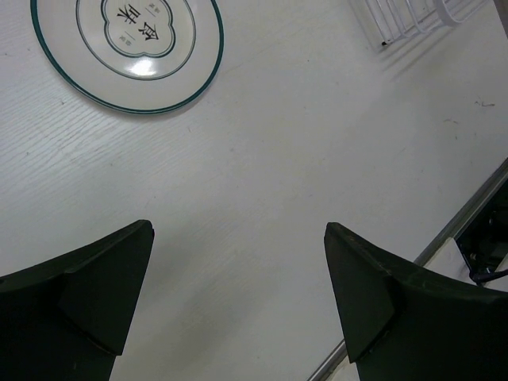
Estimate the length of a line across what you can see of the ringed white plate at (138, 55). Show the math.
Actual size ≈ 17.2 cm
Opposite edges: (48, 57), (221, 57)
Apparent size = 221 - 48 = 173 px
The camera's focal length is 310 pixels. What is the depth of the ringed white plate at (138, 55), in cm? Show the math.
Distance = focal length × actual size / apparent size = 310 × 17.2 / 173 = 30.8 cm
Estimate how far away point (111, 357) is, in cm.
10.9
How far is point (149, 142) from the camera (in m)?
0.331
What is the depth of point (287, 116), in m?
0.395
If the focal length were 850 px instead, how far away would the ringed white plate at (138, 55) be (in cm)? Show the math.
Distance = focal length × actual size / apparent size = 850 × 17.2 / 173 = 84.5 cm
